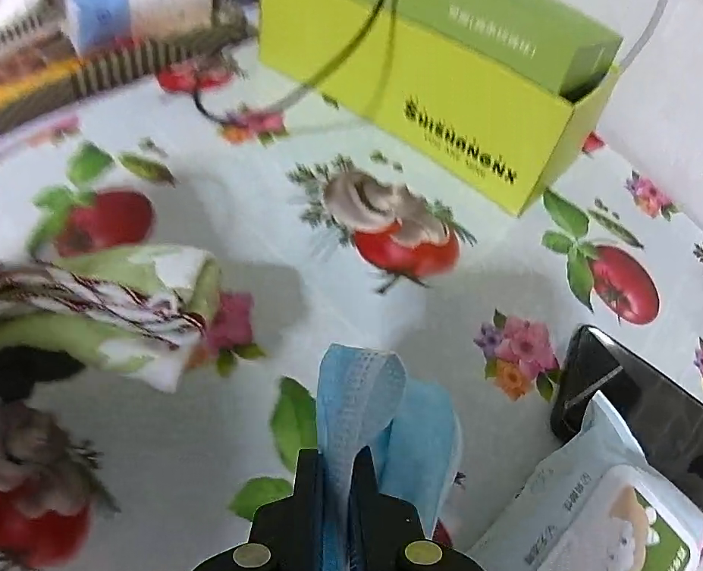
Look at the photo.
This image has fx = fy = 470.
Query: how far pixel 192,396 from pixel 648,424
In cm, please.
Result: Close to 25.1 cm.
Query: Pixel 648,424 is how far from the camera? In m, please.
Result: That's 0.222 m.
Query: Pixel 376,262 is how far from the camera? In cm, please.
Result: Approximately 26.9 cm.
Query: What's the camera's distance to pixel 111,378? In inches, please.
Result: 8.1 in.
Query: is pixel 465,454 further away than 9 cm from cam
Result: yes
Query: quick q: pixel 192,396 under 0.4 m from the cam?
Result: yes
